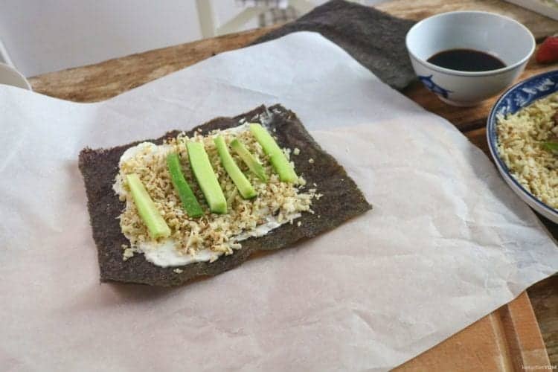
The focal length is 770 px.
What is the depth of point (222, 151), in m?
0.639
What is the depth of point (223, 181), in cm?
62.5
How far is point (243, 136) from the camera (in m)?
0.661
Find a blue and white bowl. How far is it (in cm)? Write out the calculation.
Pixel: (469, 38)
Endpoints: (410, 56), (533, 50)
Span in the image = sqrt((533 - 410)^2 + (56 - 50)^2) = 123 px
Physical span ≈ 11.3 cm
Depth = focal length * physical span / span in the image = 770 * 11.3 / 123 = 70.7 cm
